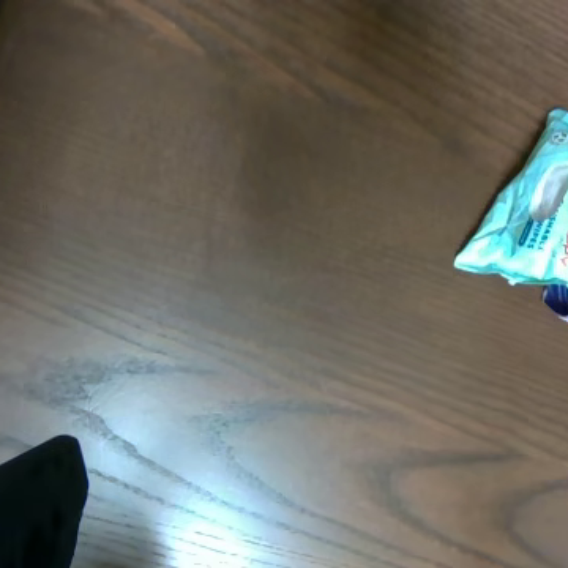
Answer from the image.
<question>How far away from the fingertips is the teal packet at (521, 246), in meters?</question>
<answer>About 0.256 m.</answer>
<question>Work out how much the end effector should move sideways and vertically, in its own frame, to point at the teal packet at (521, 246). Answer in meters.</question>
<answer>Right: 0.118 m and down: 0.045 m.</answer>
